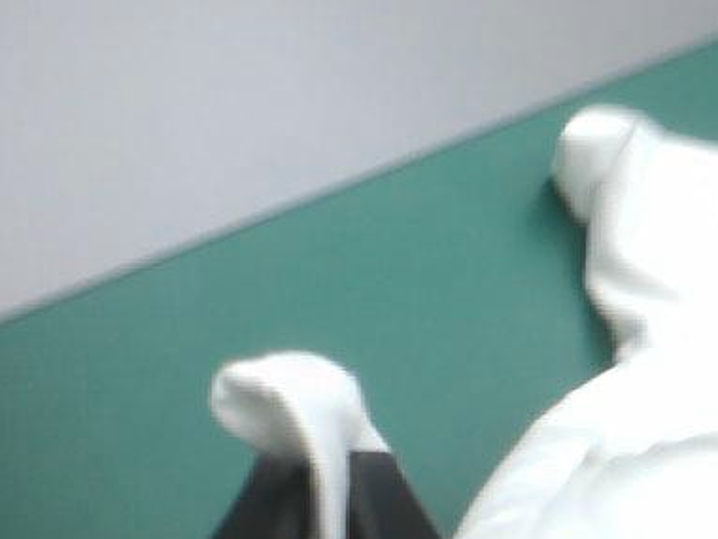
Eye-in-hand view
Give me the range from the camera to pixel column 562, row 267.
It's 49.4 cm away.
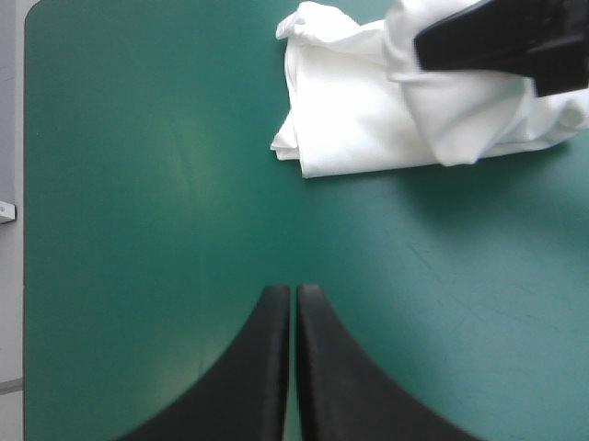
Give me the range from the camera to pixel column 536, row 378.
It's 34.1 cm away.
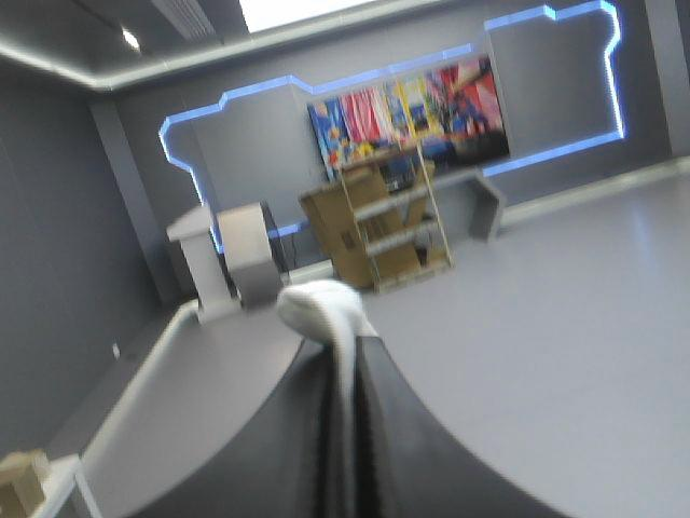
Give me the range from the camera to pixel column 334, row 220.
It's 384.1 cm away.
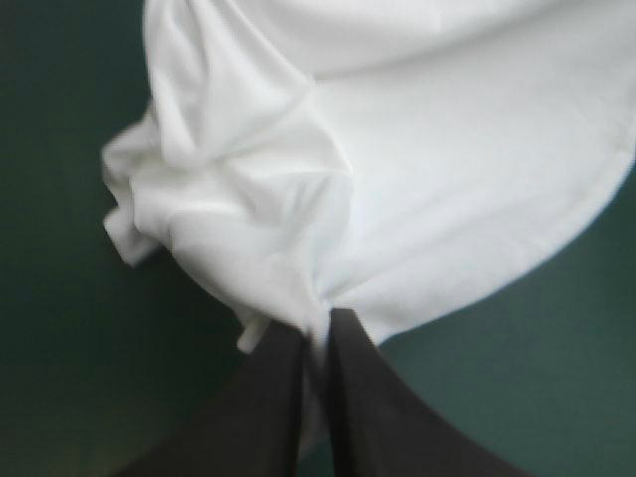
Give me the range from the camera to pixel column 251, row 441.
It's 6.6 cm away.
